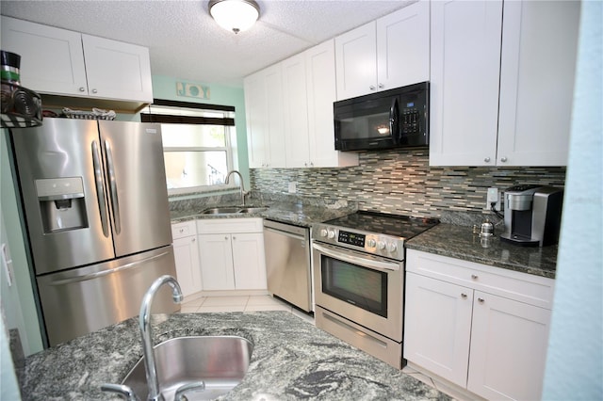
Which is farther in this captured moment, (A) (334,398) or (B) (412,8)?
(B) (412,8)

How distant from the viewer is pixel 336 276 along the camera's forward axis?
220cm

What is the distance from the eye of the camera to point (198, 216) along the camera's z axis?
9.51 feet

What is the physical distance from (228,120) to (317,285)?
253cm

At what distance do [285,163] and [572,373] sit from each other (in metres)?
2.70

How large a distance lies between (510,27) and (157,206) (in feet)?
8.82

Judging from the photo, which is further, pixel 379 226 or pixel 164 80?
pixel 164 80

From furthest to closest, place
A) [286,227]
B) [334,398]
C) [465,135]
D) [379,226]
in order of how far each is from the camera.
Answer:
[286,227], [379,226], [465,135], [334,398]

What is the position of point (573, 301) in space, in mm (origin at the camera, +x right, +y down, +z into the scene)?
(448, 167, 462)

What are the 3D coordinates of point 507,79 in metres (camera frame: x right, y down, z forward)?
(1.15, -0.68, 1.57)

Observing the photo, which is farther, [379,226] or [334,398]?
[379,226]

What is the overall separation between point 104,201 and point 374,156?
2.21 m

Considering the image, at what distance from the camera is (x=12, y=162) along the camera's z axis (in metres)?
1.76

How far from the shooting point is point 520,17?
1.49m

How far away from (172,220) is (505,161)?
107 inches

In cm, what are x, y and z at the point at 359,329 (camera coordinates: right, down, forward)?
(43, 97, 209)

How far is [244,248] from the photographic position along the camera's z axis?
115 inches

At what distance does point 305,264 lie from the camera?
2.47 m

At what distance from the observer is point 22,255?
179 centimetres

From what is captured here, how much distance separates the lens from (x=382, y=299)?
6.29 feet

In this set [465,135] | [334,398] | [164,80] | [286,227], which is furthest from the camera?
[164,80]

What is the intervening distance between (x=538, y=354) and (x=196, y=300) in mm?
2834

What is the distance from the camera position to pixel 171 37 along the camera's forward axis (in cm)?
221
